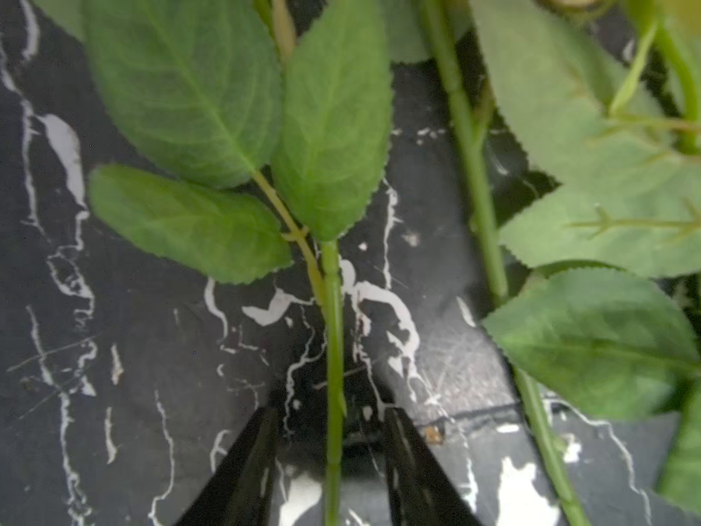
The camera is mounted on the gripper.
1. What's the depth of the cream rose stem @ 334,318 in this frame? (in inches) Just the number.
3.1
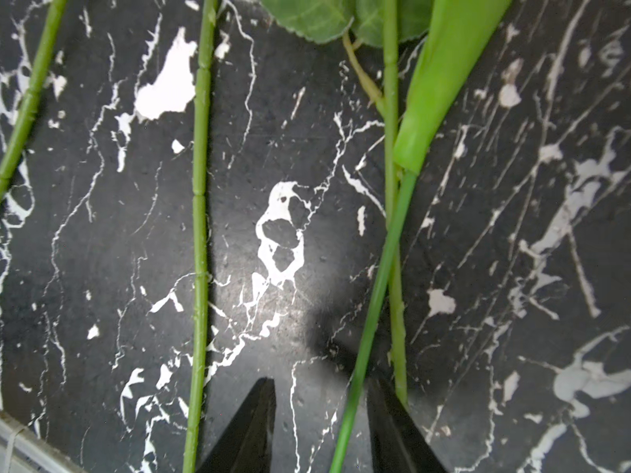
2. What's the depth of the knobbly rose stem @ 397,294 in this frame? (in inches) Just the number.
4.1
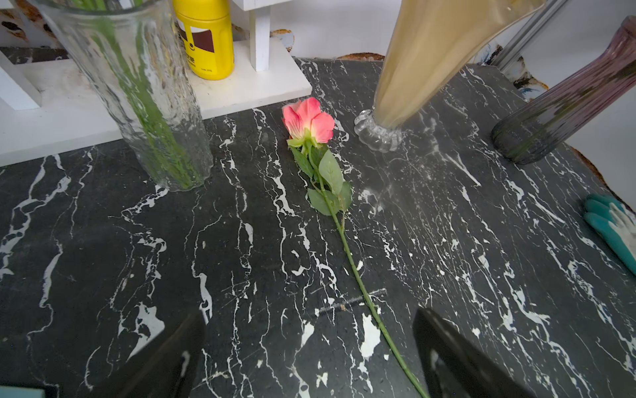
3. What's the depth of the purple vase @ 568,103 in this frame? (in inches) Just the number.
14.4
